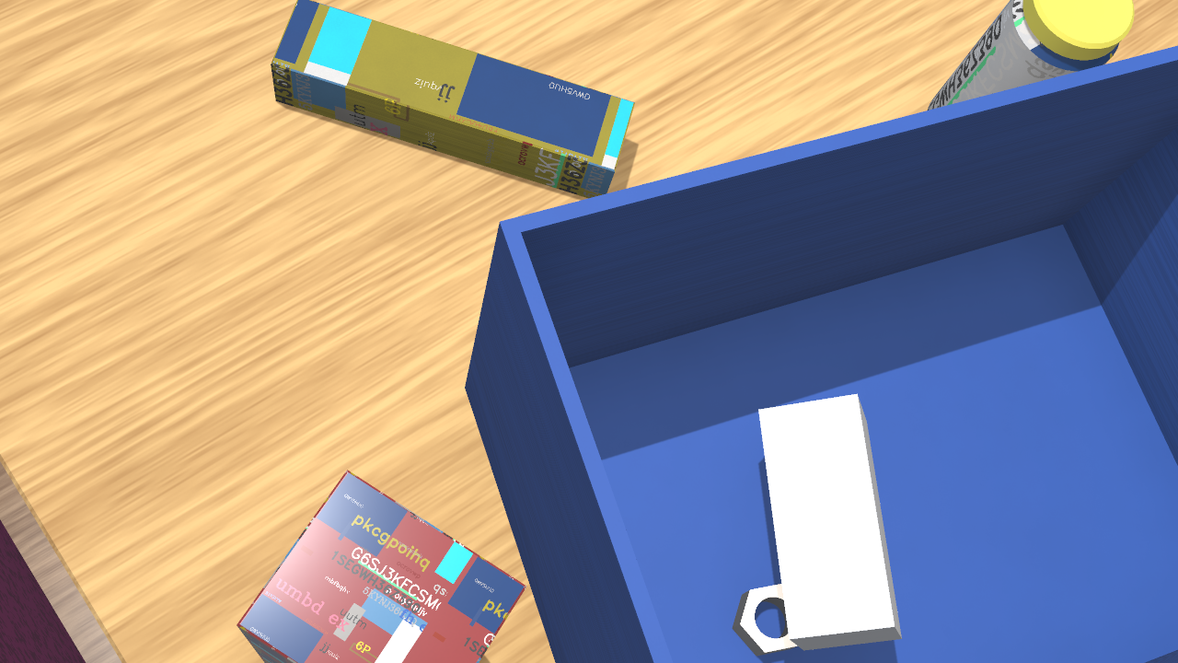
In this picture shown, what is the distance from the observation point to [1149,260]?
2.447 ft

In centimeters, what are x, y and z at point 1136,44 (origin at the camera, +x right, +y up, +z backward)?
(35.1, 18.4, -86.9)

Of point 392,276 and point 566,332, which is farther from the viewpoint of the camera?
point 392,276

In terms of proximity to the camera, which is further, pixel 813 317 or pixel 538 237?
pixel 813 317

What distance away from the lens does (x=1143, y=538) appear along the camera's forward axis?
75.4cm

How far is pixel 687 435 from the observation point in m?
0.73

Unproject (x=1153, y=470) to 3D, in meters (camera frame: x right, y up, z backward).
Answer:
(0.320, -0.079, -0.768)

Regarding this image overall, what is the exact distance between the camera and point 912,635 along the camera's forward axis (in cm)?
71.6

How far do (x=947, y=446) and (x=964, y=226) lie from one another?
0.12 meters

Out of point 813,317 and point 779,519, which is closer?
point 779,519

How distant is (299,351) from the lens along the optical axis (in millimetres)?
721

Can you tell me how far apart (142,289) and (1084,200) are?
527mm

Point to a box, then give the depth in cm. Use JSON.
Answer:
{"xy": [449, 99], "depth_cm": 73.6}

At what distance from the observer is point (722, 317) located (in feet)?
2.45

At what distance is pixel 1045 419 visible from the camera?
30.27 inches

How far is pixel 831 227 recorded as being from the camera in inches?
25.87

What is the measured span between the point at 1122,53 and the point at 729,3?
0.844ft

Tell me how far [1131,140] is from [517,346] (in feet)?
1.15
